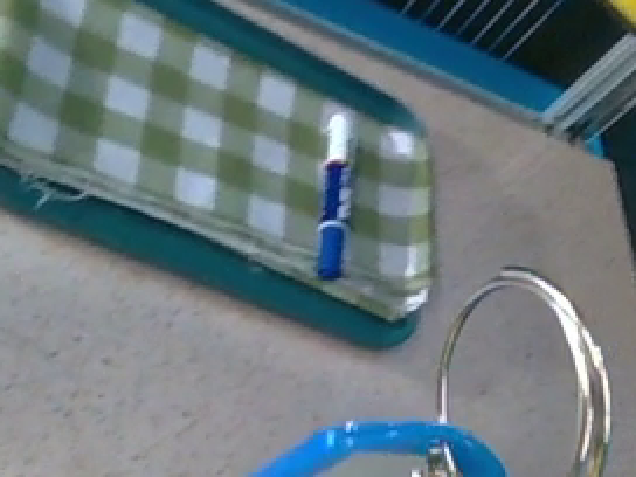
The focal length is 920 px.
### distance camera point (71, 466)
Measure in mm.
around 454mm

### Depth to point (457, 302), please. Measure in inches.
around 25.4in

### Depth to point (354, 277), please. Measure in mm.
around 596mm

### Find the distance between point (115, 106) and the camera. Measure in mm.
around 577mm

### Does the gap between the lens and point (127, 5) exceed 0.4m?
yes

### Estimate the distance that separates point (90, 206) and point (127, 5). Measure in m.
around 0.158m

